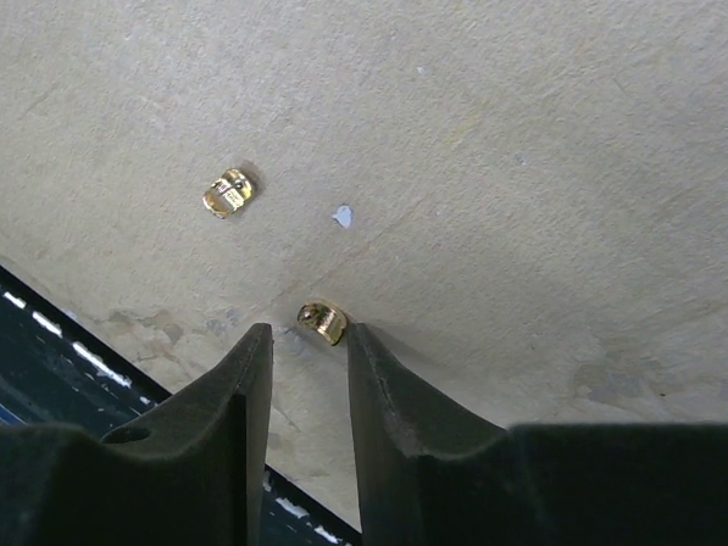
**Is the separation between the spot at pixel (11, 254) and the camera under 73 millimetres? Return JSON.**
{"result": false}

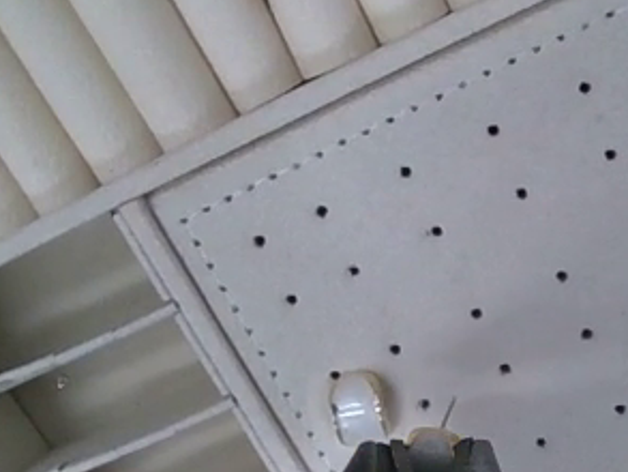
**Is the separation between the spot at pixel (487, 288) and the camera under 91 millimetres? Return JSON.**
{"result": false}

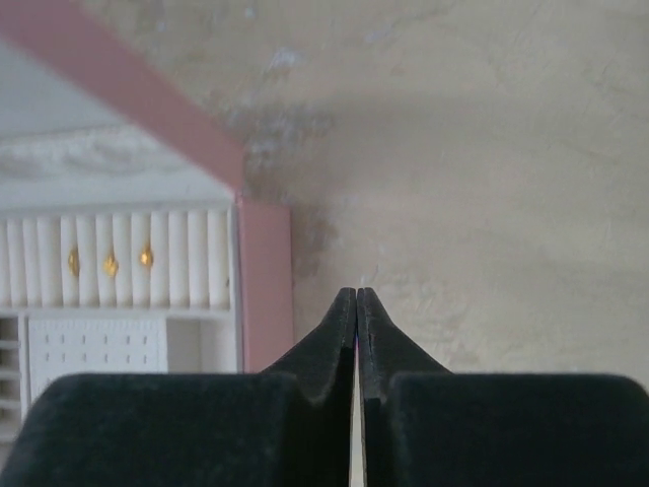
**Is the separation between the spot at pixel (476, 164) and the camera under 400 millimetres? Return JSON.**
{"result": true}

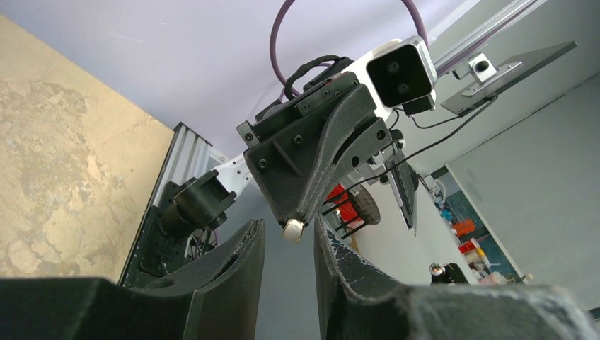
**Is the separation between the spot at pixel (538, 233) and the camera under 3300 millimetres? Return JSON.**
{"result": true}

